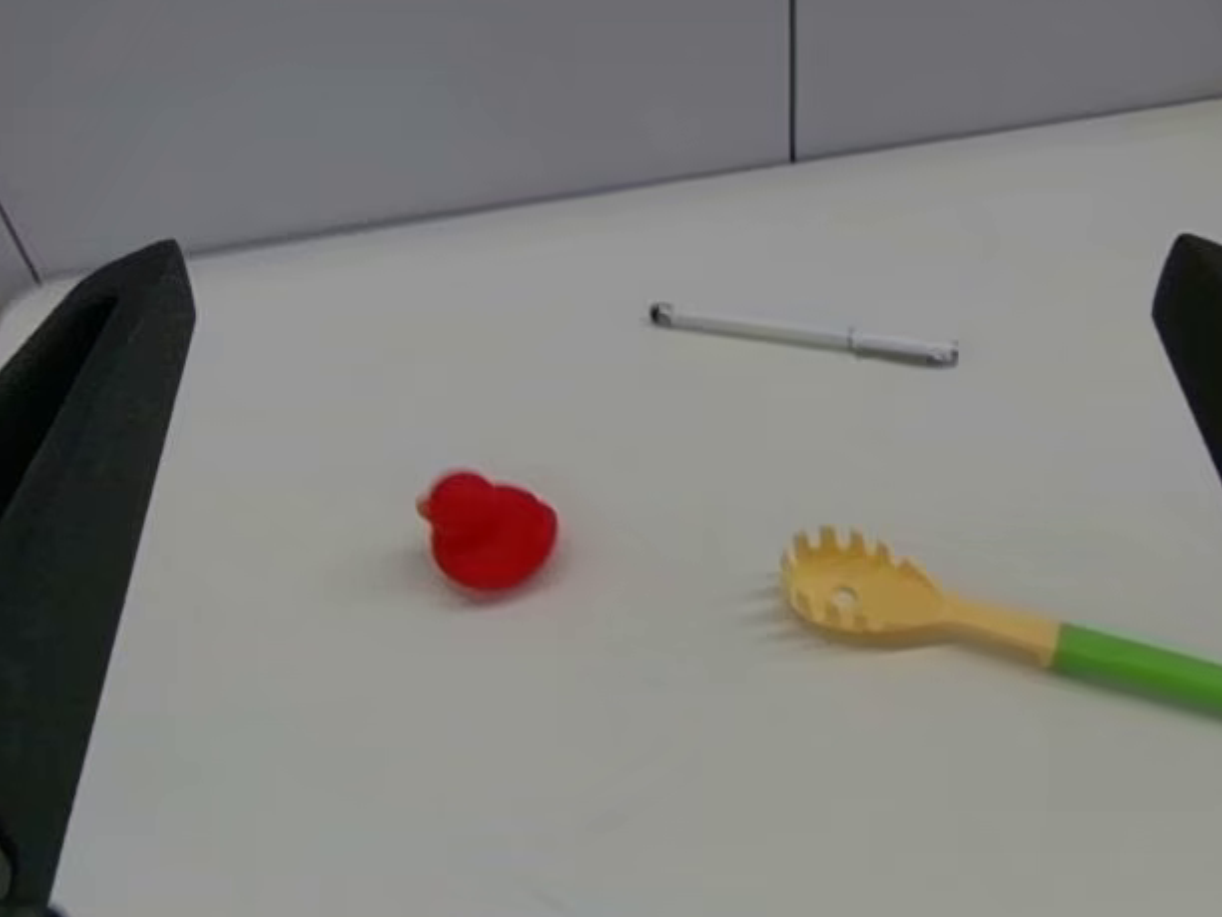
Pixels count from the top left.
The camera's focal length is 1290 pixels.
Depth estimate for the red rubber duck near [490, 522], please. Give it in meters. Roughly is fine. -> The depth is 0.49 meters.
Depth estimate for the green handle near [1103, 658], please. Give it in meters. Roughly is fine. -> The depth is 0.44 meters.
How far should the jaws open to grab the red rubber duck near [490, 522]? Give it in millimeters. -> Roughly 51 millimeters.
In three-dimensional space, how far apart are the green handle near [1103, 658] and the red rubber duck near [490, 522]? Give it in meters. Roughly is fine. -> About 0.22 meters apart.
